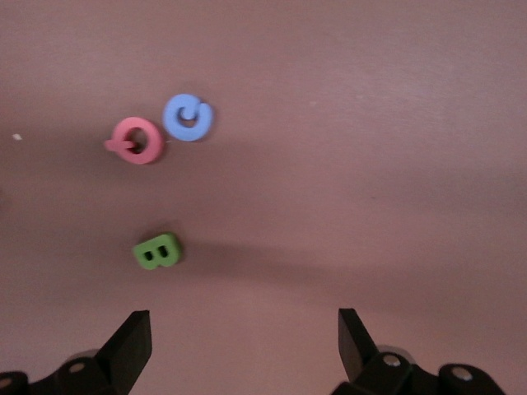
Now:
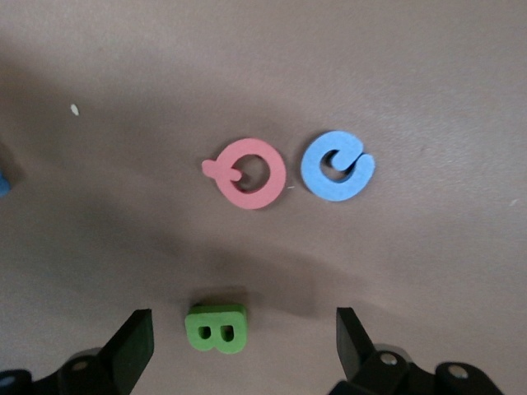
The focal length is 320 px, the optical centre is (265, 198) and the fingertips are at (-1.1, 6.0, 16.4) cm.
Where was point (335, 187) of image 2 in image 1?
[191, 130]
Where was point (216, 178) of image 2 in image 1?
[116, 150]
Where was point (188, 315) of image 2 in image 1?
[133, 247]
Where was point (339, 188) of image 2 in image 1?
[194, 130]
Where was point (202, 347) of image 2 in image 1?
[151, 267]
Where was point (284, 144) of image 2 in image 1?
[150, 114]
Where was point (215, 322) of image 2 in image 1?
[152, 246]
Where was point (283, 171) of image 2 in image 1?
[156, 132]
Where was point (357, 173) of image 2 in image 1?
[202, 117]
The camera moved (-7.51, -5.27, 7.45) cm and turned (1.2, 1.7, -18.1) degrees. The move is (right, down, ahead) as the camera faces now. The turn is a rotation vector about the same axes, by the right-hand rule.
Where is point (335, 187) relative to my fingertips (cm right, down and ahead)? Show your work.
Same point in image 1: (191, 130)
Lens distortion: small
Corrected for the turn = (191, 130) rotated by (-1.2, -1.7, 18.1) degrees = (205, 115)
Parallax in x = 205 - 335 = -130 px
Pixels from centre = 205 - 265 = -60 px
Depth = (focal length * move right - pixels from centre * move ahead) / parallax = (320 * (-7.51) - (-60) * 7.45) / (-130) = (-2403.2 - (-447)) / (-130) = -1956.2 / (-130) = 15.0 cm
Right of the camera = (x - centre x) * depth / focal length = (335 - 265) * 15.0 / 320 = 3.3 cm
Down from the camera = (y - centre y) * depth / focal length = (187 - 198) * 15.0 / 320 = -0.5 cm
Offset = (right, down, depth) - fingertips = (3.3, -0.5, 15.0) - (-1.1, 6.0, 16.4) = (4.4, -6.5, -1.4) cm
Between the fingers? no
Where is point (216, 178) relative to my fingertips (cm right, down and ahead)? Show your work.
Same point in image 1: (116, 150)
Lens distortion: small
Corrected for the turn = (116, 150) rotated by (-1.2, -1.7, 18.1) degrees = (127, 110)
Parallax in x = 127 - 216 = -89 px
Pixels from centre = 127 - 265 = -138 px
Depth = (focal length * move right - pixels from centre * move ahead) / parallax = (320 * (-7.51) - (-138) * 7.45) / (-89) = (-2403.2 - (-1028.1)) / (-89) = -1375.1 / (-89) = 15.5 cm
Right of the camera = (x - centre x) * depth / focal length = (216 - 265) * 15.5 / 320 = -2.4 cm
Down from the camera = (y - centre y) * depth / focal length = (178 - 198) * 15.5 / 320 = -1.0 cm
Offset = (right, down, depth) - fingertips = (-2.4, -1.0, 15.5) - (-1.1, 6.0, 16.4) = (-1.3, -7.0, -0.9) cm
Between the fingers? no
